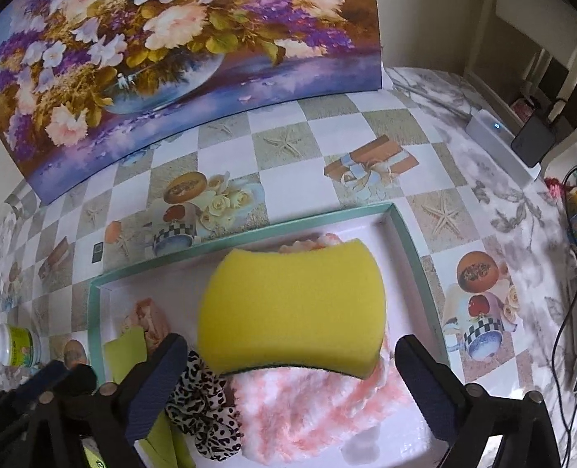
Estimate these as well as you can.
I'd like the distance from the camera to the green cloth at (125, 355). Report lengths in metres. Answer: Around 0.153 m.
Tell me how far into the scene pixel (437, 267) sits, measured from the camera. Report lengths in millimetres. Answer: Around 195 mm.
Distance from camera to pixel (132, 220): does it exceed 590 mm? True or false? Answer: False.
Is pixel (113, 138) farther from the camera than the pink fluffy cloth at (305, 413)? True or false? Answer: True.
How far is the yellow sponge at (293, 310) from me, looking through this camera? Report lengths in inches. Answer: Around 4.9 in.
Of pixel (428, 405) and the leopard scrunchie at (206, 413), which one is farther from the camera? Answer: The leopard scrunchie at (206, 413).
